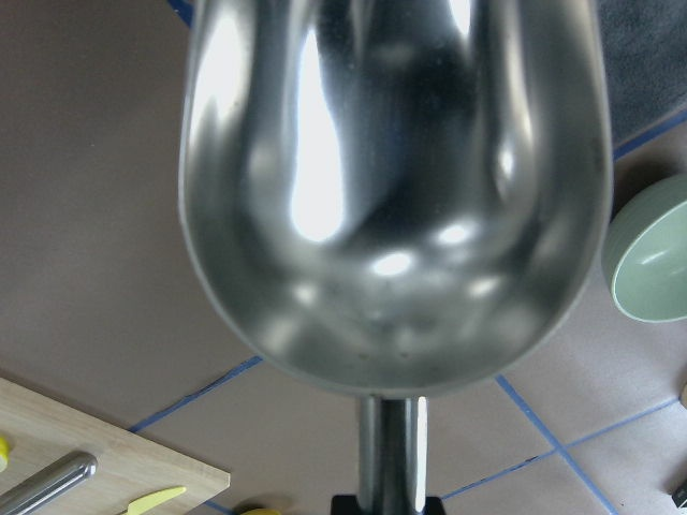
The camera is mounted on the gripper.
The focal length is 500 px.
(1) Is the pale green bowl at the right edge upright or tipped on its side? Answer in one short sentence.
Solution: The bowl is tipped on its side.
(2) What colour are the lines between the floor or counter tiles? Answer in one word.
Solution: Blue
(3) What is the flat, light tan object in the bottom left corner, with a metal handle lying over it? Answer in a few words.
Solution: A wooden board
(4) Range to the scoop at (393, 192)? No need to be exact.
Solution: 0.11m.
